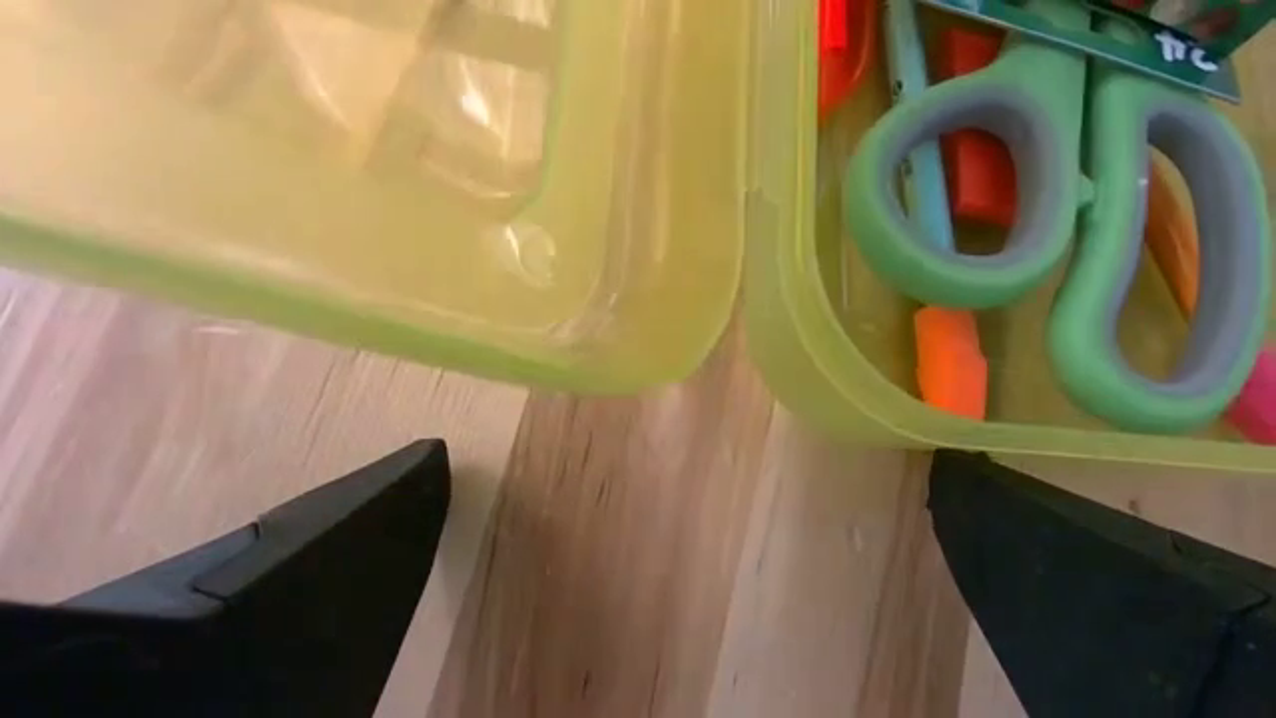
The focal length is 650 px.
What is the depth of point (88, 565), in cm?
10.2
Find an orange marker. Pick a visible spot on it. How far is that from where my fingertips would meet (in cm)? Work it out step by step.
Where the fingertips would meet: at (702, 477), depth ≈ 11.0 cm
Orange marker: at (956, 348), depth ≈ 11.4 cm
Ahead = object depth − fingertip depth = 11.4 − 11.0 = 0.4 cm
Right of the fingertips ≈ 4.5 cm
Down from the fingertips ≈ -2.2 cm
Total distance = √(ahead² + right² + down²) = √(0.4² + 4.5² + (-2.2)²) = 5.0 cm
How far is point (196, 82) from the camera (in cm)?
12.1
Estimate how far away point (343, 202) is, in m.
0.121
